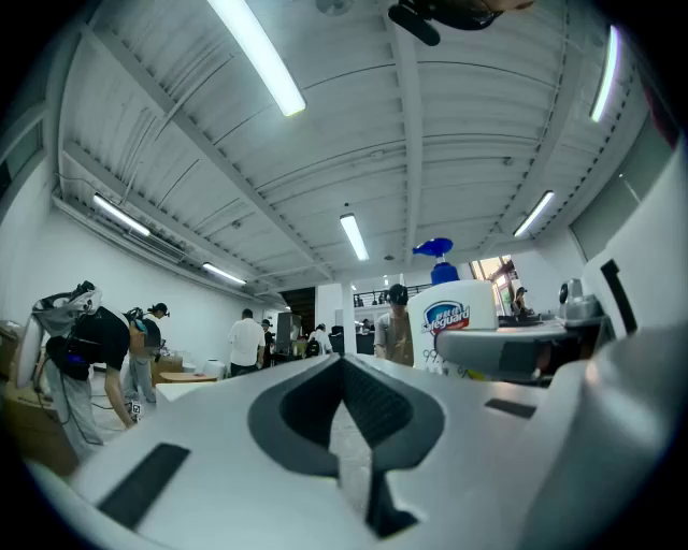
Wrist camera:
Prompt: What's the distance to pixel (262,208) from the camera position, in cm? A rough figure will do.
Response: 186 centimetres

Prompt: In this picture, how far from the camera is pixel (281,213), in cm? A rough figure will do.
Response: 218 centimetres

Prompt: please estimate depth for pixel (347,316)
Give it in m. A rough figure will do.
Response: 3.68 metres

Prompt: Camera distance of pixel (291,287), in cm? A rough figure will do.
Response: 436 centimetres

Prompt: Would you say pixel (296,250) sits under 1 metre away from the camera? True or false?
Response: false

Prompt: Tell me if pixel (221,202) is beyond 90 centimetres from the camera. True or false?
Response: true

